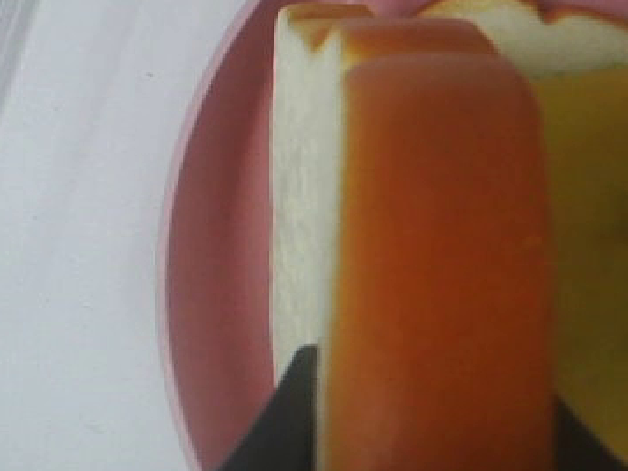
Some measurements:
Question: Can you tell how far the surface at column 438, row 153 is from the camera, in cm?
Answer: about 7.2 centimetres

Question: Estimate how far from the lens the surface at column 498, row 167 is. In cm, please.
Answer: about 7.2 centimetres

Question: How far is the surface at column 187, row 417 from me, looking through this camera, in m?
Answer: about 0.216 metres

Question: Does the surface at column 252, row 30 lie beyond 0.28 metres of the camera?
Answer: nope

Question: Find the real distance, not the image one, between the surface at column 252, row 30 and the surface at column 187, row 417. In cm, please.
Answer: about 9.2 centimetres

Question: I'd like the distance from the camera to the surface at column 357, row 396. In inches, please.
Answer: about 2.7 inches

